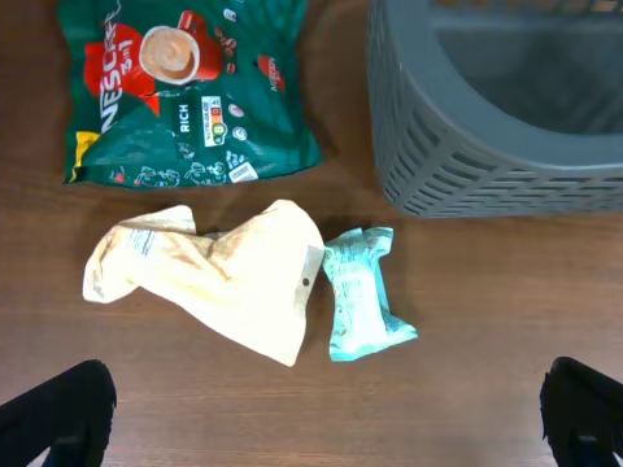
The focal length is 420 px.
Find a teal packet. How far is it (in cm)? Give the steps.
Location: (369, 330)
Edge pixels: (347, 232), (375, 352)
Apparent size = sqrt((375 - 347)^2 + (352 - 232)^2) = 123 px
Physical size ≈ 11.4 cm
Depth = focal length * physical size / apparent size = 420 * 11.4 / 123 = 38.9 cm
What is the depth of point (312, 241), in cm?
38.7
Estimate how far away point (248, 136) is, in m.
0.380
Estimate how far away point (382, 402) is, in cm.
40.4
